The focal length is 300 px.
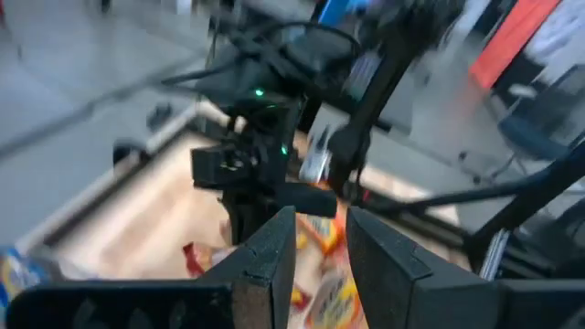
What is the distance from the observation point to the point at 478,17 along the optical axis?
4.873 meters

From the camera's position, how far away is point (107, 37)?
107.39 inches

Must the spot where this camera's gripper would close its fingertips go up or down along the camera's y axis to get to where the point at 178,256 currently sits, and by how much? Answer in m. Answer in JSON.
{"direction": "down", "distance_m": 0.125}

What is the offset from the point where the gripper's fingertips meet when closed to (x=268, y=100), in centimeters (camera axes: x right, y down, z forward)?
(-3.7, -8.5, 18.5)

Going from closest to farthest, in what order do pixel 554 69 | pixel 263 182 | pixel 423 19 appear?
pixel 263 182
pixel 423 19
pixel 554 69

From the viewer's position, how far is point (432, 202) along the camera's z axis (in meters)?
0.654

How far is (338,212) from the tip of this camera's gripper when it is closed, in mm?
538

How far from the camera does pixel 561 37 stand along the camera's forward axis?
3753mm

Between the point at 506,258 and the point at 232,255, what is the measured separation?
83.5 centimetres

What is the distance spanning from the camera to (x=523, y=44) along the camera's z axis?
166.73 inches

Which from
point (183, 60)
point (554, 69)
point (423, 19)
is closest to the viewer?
point (423, 19)

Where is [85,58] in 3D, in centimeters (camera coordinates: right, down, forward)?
(-169.5, -87.8, 237.0)

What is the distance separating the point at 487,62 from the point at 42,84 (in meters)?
5.691

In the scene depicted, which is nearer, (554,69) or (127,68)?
(127,68)

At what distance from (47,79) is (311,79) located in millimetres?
2514

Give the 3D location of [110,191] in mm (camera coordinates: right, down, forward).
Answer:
(-324, 42, 516)

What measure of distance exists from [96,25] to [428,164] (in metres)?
3.453

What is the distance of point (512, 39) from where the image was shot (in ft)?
14.429

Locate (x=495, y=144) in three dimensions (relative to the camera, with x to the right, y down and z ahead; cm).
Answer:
(244.7, -27.5, 357.5)

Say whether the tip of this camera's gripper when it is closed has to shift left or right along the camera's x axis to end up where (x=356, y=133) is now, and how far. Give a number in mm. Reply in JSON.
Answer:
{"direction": "right", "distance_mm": 117}

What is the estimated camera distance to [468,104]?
4398mm

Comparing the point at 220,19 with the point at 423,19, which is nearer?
the point at 423,19

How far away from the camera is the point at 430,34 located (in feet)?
1.455

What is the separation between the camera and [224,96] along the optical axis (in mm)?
280

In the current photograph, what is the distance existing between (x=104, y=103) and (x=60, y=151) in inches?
21.27

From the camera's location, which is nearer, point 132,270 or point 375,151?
point 132,270

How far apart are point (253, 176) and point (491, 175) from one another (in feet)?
10.487
